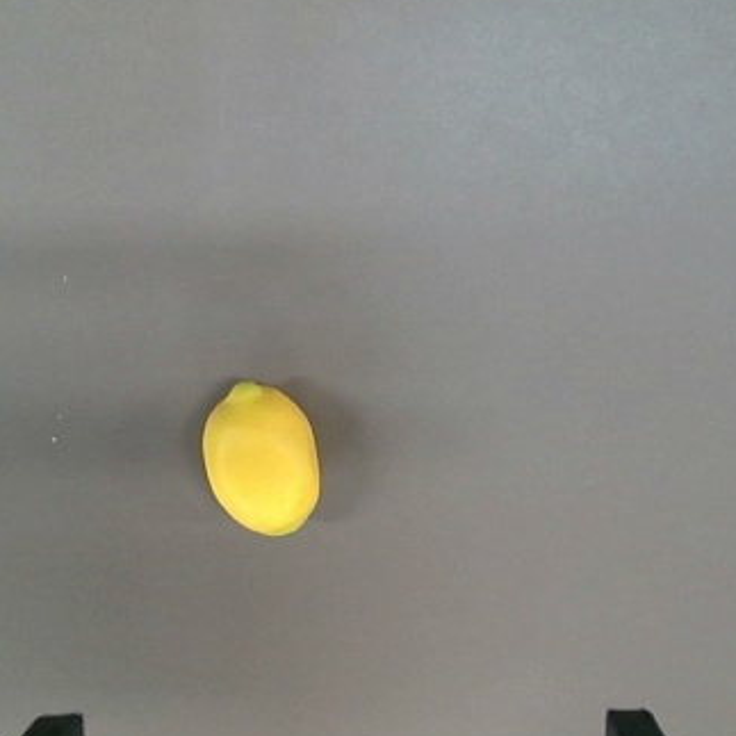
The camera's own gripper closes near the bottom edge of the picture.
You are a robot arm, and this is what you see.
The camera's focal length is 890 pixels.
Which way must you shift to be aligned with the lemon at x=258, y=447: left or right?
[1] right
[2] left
[2] left
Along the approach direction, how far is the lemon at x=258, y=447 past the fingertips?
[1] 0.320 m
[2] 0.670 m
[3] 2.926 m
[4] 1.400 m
[1] 0.320 m
